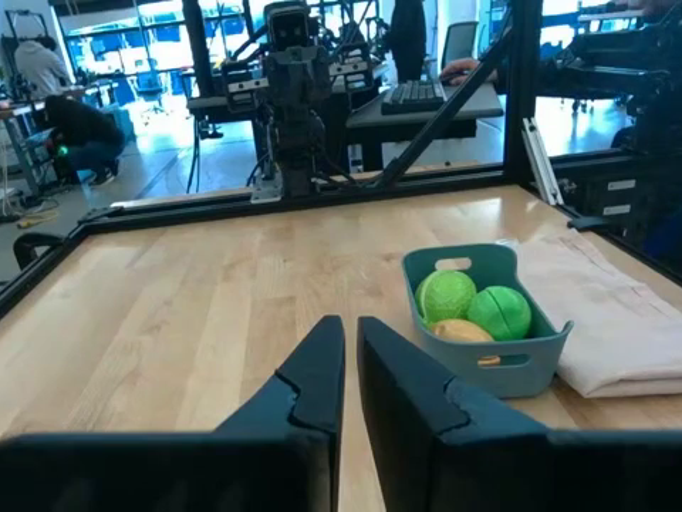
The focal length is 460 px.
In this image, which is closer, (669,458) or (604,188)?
(669,458)

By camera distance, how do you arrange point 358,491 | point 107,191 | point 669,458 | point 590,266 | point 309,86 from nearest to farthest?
1. point 669,458
2. point 358,491
3. point 590,266
4. point 309,86
5. point 107,191

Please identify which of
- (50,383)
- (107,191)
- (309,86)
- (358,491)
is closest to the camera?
(358,491)

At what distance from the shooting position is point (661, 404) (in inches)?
13.01

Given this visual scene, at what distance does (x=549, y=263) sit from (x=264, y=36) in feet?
1.543

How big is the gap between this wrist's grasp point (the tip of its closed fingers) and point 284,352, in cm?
32.8

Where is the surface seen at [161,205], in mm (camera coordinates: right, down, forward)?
(-341, -95, 852)

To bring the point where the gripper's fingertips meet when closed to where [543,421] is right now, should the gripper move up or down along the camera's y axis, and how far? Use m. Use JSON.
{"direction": "down", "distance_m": 0.094}

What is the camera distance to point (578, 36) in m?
1.018

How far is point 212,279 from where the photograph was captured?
1.903ft

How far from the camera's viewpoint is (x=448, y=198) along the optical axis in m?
0.781

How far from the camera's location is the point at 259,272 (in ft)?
1.921

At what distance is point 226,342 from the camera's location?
1.470 ft

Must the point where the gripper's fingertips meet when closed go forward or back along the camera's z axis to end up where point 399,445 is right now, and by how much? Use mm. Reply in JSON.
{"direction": "back", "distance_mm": 36}

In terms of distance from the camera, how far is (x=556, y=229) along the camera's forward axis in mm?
622

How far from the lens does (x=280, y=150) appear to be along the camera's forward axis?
726mm

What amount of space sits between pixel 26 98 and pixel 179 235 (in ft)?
13.416

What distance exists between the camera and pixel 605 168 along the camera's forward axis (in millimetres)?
829

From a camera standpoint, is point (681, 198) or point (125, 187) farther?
point (125, 187)

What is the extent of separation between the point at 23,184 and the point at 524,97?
14.736 feet

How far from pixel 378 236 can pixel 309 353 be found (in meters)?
0.580

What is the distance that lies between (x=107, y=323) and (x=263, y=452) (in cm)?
53.5

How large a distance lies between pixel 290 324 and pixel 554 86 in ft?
2.948

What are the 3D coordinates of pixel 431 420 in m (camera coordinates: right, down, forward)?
(0.012, 0.022, 0.063)

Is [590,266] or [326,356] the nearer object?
[326,356]

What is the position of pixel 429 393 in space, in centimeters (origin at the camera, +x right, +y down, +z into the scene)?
(1.3, 2.1, 7.0)

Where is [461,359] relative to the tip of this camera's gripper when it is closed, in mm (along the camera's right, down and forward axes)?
(80, 51, 214)
